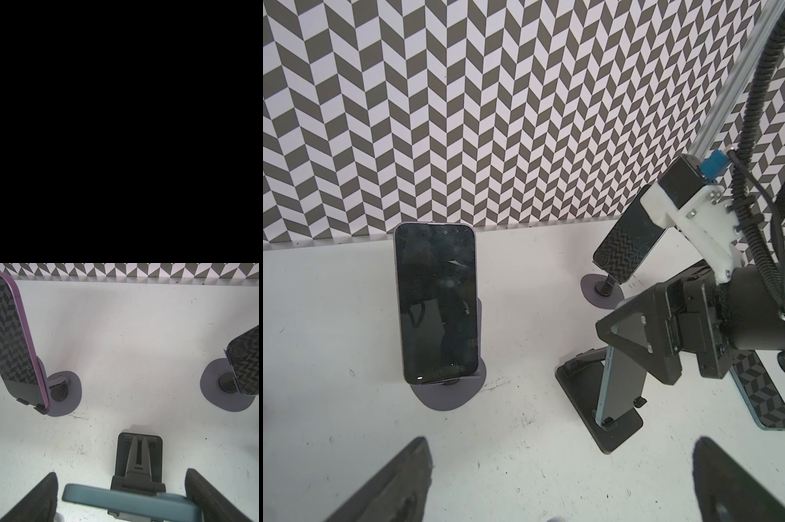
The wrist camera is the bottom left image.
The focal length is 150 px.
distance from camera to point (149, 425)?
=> Close to 0.242 metres.
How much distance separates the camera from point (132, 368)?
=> Around 0.273 metres.
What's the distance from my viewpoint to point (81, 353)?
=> I'd say 0.286 metres.
